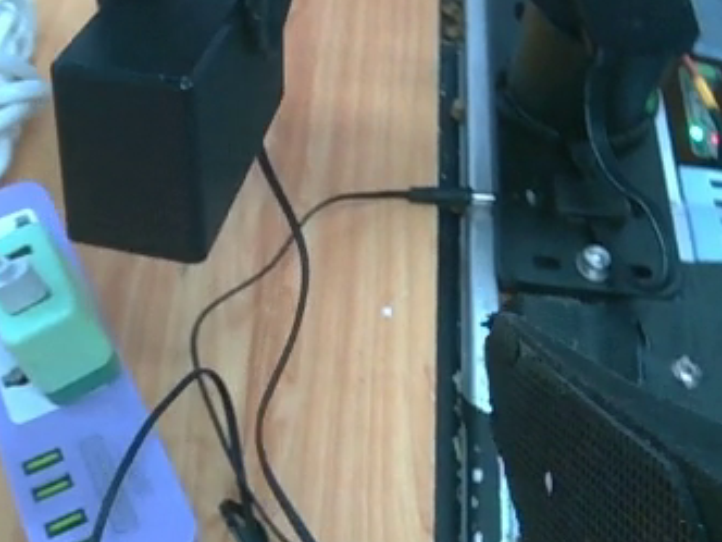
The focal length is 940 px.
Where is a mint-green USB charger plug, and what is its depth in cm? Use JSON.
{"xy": [53, 336], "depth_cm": 27.6}
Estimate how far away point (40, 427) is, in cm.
30.4
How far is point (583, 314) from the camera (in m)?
0.361
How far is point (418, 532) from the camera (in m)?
0.313
